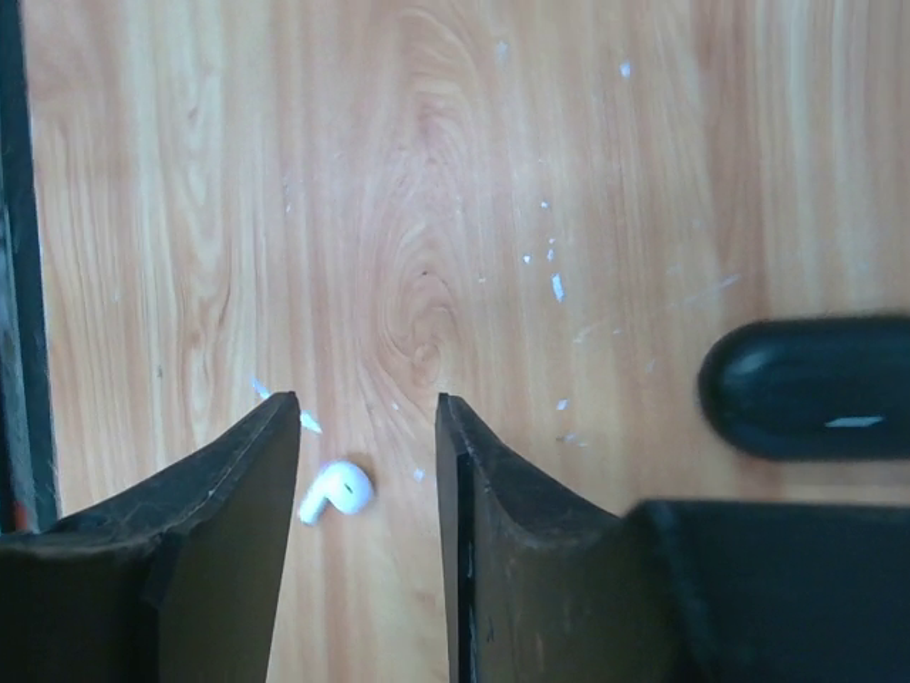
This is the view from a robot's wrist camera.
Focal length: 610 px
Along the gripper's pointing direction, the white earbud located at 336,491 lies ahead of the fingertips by 1.4 cm.
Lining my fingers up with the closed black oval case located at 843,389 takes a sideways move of 12.4 cm right.
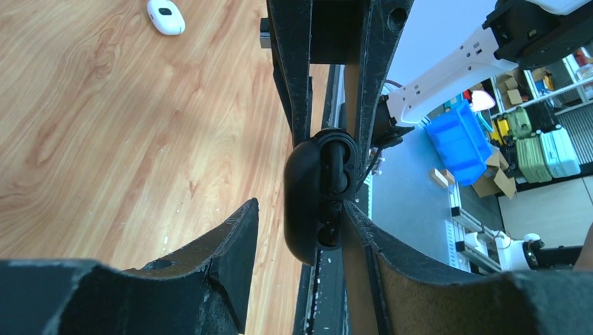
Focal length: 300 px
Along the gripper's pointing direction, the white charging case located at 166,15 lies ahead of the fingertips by 37.0 cm.
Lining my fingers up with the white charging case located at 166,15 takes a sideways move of 19.8 cm left.
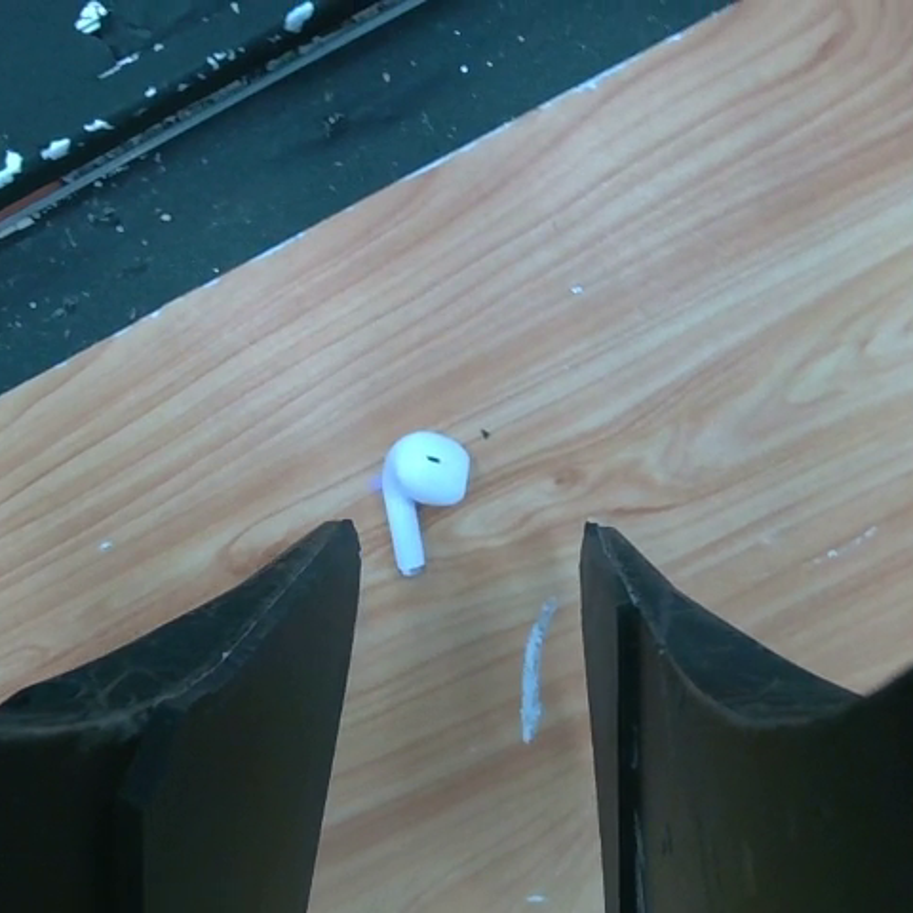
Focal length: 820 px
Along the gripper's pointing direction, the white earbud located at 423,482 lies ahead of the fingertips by 2.4 cm.
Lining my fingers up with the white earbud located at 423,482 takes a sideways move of 0.9 cm left.
